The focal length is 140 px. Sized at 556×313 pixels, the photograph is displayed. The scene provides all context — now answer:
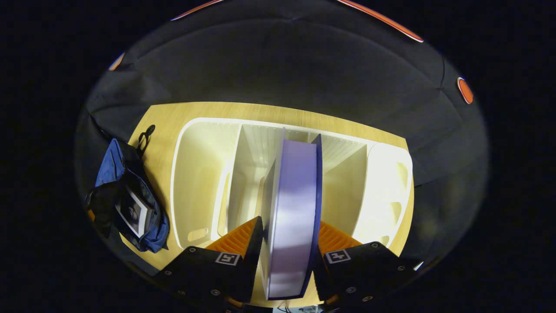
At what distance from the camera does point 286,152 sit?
11.2cm

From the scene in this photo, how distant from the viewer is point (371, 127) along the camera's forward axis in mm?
365

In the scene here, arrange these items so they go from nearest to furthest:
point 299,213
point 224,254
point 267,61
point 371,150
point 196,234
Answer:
point 224,254 < point 299,213 < point 371,150 < point 267,61 < point 196,234

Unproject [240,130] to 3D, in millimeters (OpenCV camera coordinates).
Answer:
(-41, -37, 144)

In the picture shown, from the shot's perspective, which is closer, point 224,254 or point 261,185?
point 224,254

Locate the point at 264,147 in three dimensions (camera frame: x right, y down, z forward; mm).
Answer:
(-20, -20, 196)

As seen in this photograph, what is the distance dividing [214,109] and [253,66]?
225 mm

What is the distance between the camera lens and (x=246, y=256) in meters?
0.070

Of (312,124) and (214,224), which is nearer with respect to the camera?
(214,224)

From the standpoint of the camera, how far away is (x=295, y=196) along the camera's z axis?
0.327 ft

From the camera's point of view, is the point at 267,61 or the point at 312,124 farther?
the point at 312,124

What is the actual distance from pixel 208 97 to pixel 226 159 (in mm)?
256

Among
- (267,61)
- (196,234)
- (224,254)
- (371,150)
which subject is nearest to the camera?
(224,254)

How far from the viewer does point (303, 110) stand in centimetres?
37.1

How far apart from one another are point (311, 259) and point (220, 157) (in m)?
0.236

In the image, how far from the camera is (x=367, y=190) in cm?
14.4

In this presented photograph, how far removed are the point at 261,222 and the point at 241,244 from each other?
0.175 feet

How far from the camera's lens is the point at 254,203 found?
0.899ft

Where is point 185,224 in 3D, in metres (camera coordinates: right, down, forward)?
(-0.143, 0.112, 0.153)

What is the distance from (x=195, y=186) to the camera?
19.5 centimetres

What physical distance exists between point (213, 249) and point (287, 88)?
0.327 m

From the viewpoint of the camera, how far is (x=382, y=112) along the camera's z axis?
0.258 metres

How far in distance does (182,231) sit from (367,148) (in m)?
0.290
